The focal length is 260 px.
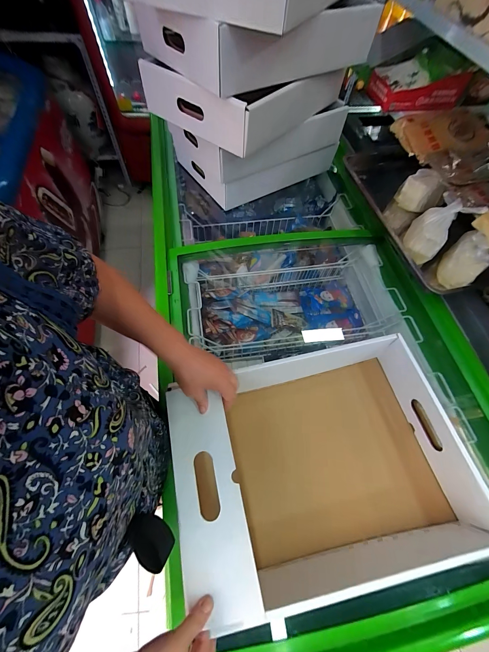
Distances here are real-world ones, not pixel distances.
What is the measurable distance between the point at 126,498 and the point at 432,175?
1.08 meters

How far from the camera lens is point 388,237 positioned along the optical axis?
0.84 metres

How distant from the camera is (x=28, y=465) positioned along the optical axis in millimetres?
175

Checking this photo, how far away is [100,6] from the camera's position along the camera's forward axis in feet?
4.17

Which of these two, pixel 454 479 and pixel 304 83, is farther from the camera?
pixel 304 83

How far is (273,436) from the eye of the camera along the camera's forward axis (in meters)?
0.55

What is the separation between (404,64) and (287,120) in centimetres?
63.8

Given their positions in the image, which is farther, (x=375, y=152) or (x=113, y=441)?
(x=375, y=152)

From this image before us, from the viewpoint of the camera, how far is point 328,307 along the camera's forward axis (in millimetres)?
987

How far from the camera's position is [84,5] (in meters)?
1.25

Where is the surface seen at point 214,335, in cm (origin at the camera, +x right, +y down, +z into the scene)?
(-10.2, 3.2, 87.1)

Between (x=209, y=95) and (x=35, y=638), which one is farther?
(x=209, y=95)

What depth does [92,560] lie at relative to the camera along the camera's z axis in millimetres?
195

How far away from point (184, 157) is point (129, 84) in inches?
46.08

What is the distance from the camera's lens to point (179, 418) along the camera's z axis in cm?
45.4

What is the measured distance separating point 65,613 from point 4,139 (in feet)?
5.33

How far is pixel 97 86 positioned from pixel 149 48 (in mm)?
1291

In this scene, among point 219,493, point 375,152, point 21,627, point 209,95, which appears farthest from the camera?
point 375,152

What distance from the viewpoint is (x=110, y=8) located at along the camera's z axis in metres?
1.34

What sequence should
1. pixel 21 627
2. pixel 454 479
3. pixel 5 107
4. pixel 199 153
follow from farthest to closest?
pixel 5 107 → pixel 199 153 → pixel 454 479 → pixel 21 627

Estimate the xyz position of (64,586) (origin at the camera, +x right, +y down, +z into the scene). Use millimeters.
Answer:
(-121, 176, 174)

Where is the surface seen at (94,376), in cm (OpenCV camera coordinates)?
(-13.7, 4.6, 23.5)

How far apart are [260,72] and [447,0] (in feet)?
2.74
